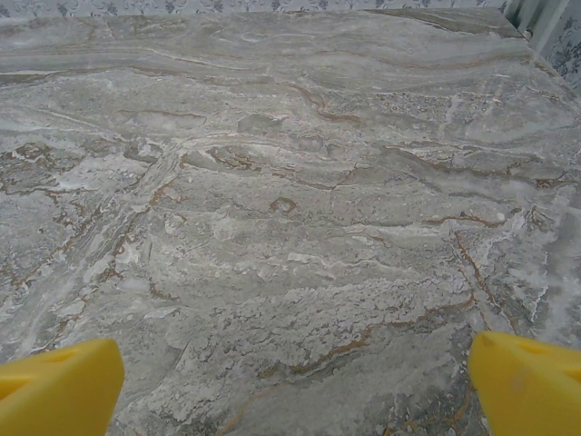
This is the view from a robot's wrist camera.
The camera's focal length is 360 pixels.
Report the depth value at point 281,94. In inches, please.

10.8 inches

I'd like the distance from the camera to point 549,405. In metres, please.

0.067 metres

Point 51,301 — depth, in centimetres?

17.0 centimetres

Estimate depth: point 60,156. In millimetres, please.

232 millimetres

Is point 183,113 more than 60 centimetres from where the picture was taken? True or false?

false

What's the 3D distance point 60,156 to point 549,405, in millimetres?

272 millimetres

